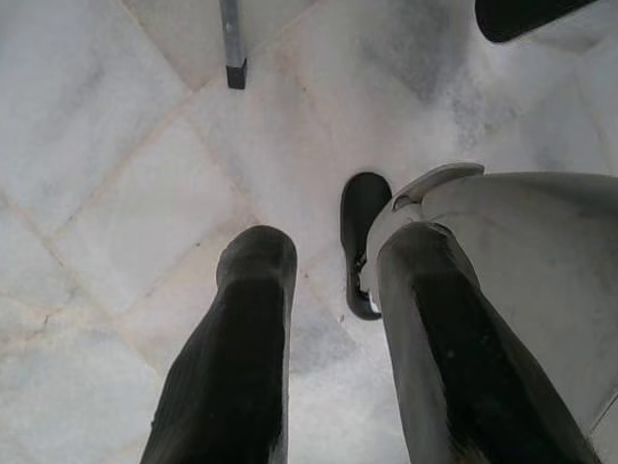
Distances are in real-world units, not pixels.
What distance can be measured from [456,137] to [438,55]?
0.344 ft

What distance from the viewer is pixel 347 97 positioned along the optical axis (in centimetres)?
57.2

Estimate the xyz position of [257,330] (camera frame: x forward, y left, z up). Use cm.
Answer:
(6.7, 0.8, -1.4)

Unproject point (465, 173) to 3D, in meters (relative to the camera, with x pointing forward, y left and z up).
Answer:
(0.311, -0.106, 0.040)

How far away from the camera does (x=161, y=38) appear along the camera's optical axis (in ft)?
1.835

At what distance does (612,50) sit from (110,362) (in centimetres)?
76.3

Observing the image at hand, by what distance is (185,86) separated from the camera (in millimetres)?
566

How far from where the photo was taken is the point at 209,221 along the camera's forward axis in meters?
0.584

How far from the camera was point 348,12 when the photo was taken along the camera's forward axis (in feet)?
1.845

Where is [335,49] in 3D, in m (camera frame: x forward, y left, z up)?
(0.567, -0.032, 0.228)

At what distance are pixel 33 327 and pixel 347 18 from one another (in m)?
0.574

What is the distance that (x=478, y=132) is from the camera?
0.578 meters

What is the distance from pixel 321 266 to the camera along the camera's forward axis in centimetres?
59.0

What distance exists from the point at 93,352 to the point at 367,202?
0.413m

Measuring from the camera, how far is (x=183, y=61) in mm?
563

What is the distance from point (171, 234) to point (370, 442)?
38.3 centimetres

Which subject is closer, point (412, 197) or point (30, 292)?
point (412, 197)

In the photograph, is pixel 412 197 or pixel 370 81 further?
pixel 370 81

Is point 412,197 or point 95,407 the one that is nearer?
point 412,197

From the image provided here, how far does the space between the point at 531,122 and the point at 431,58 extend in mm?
151

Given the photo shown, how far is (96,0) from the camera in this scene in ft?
1.815
